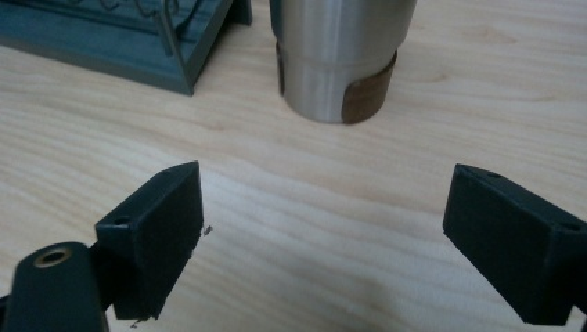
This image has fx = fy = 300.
Is the rack at column 132, row 42 in front of the surface at column 414, row 259, as seen from the camera? Answer yes or no.
no
From the viewpoint of this shot, is the surface at column 464, row 56 under 50 cm away? Answer yes or no.
yes
How distant is the rack at column 132, row 42 from the steel cup at column 337, row 56?
approx. 14.7 cm
Need depth of the steel cup at column 337, row 56 from the camera.
approx. 13.7 cm
Which sits in front relative to the camera, the surface at column 150, row 15 or the surface at column 288, row 256?
the surface at column 288, row 256
Between the surface at column 411, row 151 and the surface at column 105, row 69, which is nearer the lens?
the surface at column 411, row 151
the depth at the surface at column 60, row 202?
approx. 15.1 cm
